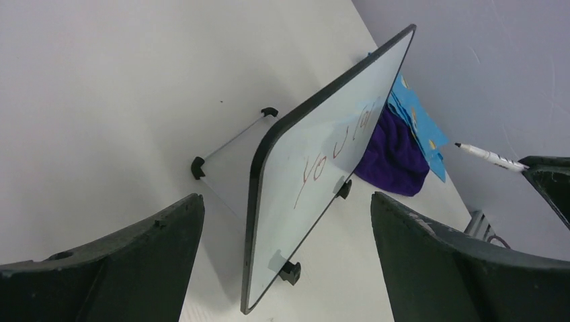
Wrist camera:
- the purple cloth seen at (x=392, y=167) horizontal offset from tool tip: 19.4 centimetres to the right
- the marker approach-axis distance ahead of gripper: 9.2 centimetres
- the marker left-right relation to gripper: right
